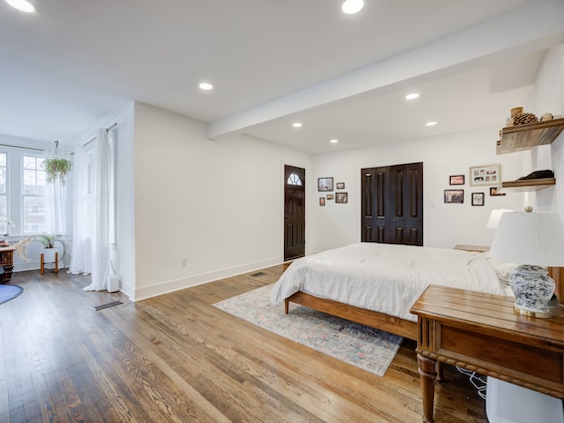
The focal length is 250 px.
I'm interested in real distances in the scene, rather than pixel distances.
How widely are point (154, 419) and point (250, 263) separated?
137 inches

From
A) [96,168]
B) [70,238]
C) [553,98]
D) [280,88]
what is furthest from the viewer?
[70,238]

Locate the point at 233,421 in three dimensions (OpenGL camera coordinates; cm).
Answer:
(-29, -124, -146)

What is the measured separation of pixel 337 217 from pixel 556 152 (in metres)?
4.44

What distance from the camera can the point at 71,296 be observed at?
351 centimetres

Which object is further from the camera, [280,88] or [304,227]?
[304,227]

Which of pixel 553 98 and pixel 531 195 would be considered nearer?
pixel 553 98

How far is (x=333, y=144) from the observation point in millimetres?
5590

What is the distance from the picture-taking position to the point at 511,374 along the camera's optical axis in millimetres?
1220

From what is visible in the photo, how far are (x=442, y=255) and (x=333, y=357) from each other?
187 centimetres

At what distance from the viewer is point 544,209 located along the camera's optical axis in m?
2.24

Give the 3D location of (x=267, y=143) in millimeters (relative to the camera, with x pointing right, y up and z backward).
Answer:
(-315, 1462, -5356)

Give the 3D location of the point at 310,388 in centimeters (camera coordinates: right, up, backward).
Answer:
(20, -123, -175)

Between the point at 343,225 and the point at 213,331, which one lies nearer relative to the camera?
the point at 213,331

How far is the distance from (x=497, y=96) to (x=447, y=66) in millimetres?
1734

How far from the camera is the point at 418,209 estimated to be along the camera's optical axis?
5.09 m

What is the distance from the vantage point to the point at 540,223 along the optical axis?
1.25 m

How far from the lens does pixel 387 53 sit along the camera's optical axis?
229 cm

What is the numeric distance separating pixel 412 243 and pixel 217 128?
14.3ft

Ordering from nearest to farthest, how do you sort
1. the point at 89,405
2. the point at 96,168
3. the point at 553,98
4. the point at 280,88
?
the point at 89,405, the point at 553,98, the point at 280,88, the point at 96,168

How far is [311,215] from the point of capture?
6638 mm

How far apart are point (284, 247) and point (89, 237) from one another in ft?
12.6

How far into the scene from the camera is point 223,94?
3.12m
